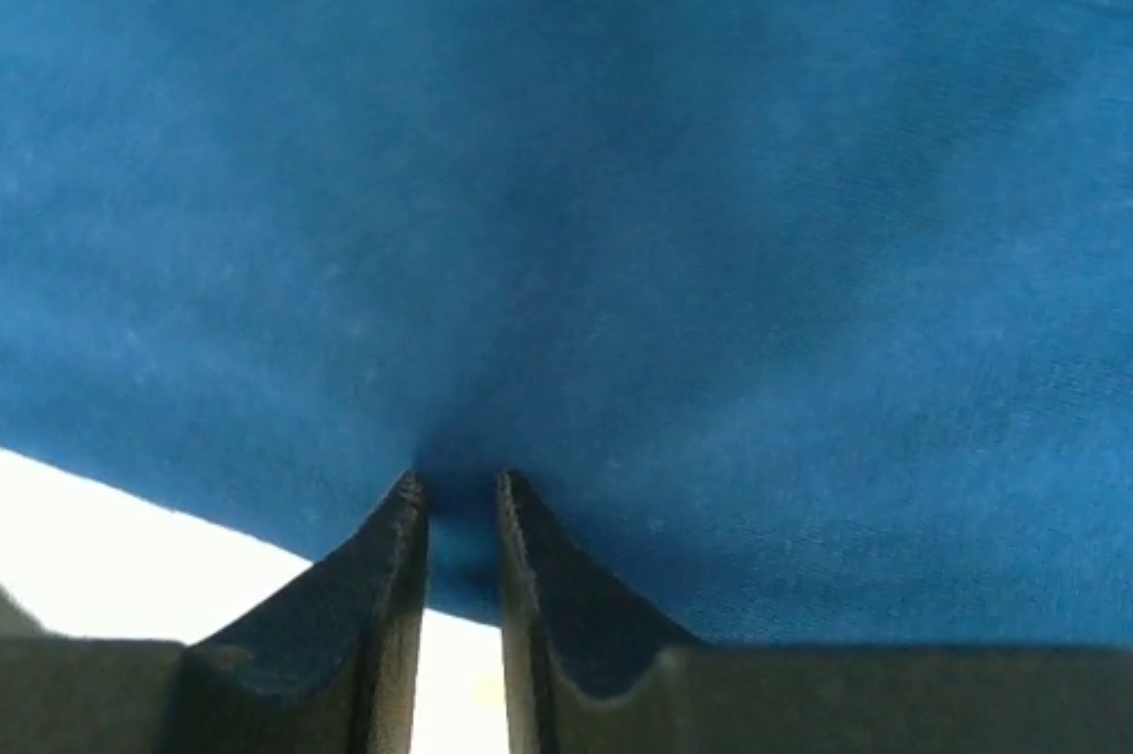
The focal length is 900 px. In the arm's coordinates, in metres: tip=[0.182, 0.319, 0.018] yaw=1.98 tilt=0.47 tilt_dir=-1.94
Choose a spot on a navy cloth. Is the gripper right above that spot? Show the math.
Navy cloth: at (732, 185)
Where the gripper would land: (460, 485)
Gap right in the picture ≈ 0.035 m
Gap up in the picture ≈ 0.053 m
Picture right, in the arm's axes = (cos(yaw), sin(yaw)) = (cos(1.98), sin(1.98)) = (-0.398, 0.917)
Picture up, in the arm's axes = (-sin(yaw), cos(yaw)) = (-0.917, -0.398)
Move = gap right × picture right + gap up × picture up = 0.035 × (-0.398, 0.917) + 0.053 × (-0.917, -0.398) = (-0.063, 0.011) m
Goal = tip + move = (0.182, 0.319) + (-0.063, 0.011) = (0.119, 0.330) m
Distance to move = √((-0.063)² + 0.011²) = 0.064 m
Lined up (within 0.02 m)? 0.064 ≥ 0.02, so no
